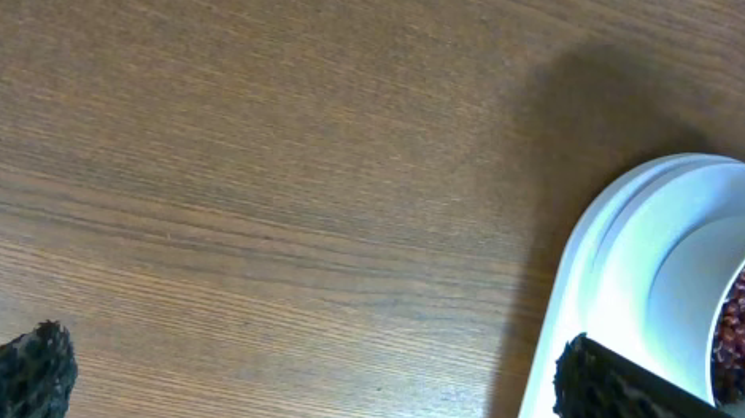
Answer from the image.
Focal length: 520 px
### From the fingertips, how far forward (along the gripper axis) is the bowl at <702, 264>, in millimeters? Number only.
119

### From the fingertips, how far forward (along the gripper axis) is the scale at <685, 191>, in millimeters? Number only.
154

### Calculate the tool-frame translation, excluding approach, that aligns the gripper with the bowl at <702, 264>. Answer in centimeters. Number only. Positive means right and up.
[+17.0, -6.3]

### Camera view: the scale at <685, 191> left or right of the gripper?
right

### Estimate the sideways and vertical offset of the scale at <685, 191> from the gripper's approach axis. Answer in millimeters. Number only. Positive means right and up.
[+178, -45]

